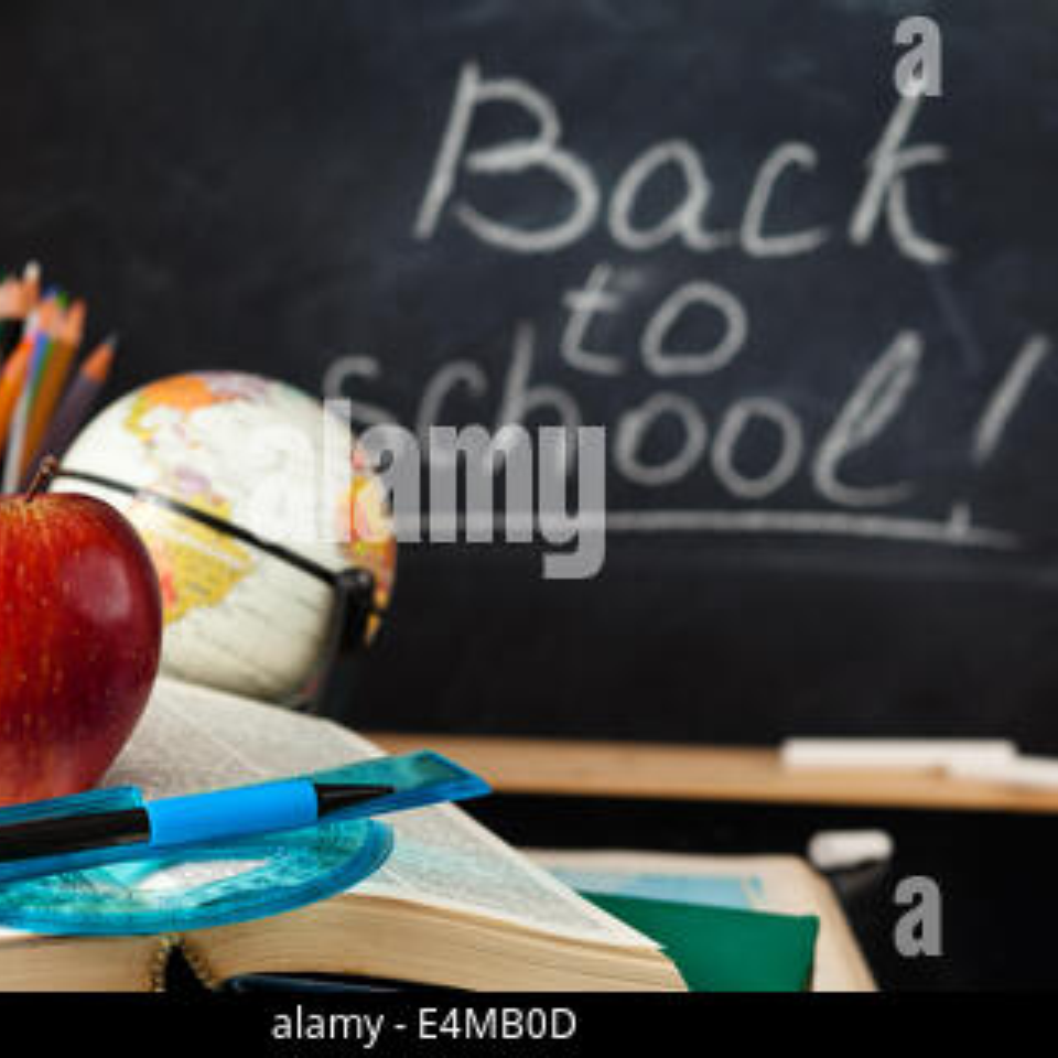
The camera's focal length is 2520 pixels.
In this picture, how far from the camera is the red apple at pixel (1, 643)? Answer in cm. 57.0 cm
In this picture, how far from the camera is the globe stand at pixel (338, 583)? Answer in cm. 70.3 cm
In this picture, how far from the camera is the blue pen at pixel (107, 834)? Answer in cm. 54.1 cm
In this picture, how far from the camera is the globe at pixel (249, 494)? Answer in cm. 69.7 cm
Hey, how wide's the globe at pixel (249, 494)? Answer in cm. 9.1 cm
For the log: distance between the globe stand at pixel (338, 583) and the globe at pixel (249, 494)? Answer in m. 0.035 m
